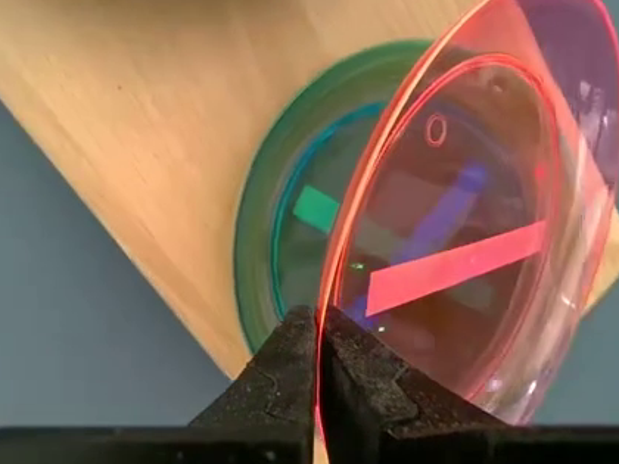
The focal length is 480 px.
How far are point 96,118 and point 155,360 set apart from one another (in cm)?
10.2

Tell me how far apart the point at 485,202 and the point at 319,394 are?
81 millimetres

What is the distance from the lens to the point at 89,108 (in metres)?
0.15

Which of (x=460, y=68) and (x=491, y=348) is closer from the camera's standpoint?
(x=460, y=68)

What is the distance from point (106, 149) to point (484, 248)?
12.2 cm

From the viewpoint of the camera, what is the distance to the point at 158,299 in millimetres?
196

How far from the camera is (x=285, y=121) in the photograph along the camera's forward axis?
0.17 m

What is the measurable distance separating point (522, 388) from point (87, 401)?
0.17m

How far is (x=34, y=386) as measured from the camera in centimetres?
17.8

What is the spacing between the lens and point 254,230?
0.17 m

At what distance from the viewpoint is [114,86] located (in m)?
0.15

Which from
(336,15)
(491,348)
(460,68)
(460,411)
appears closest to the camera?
(460,411)

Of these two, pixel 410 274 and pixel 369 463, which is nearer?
pixel 369 463

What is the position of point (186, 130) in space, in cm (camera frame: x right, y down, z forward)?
(-4.2, -3.5, 16.2)

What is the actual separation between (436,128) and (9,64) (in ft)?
0.42

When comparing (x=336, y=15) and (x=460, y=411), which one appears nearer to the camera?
(x=460, y=411)

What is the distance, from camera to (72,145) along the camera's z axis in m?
0.15

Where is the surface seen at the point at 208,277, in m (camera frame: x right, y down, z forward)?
(-0.036, 0.016, 0.166)

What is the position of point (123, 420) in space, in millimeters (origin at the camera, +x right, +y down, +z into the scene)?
(-78, 79, 192)

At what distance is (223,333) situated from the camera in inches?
6.66

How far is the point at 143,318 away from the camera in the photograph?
0.637 feet

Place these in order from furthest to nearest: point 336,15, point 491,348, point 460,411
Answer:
point 336,15 > point 491,348 > point 460,411
